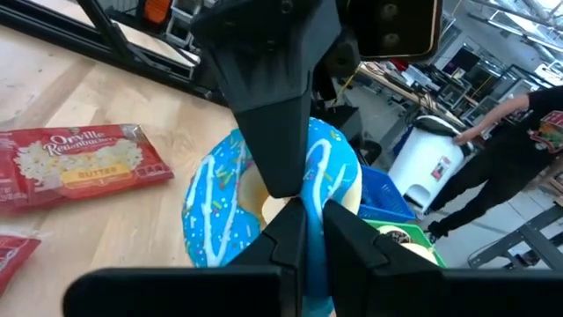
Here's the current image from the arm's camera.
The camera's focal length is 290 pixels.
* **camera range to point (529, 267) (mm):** 2291
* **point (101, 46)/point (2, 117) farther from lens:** point (101, 46)
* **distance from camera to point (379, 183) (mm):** 550
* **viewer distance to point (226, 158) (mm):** 122
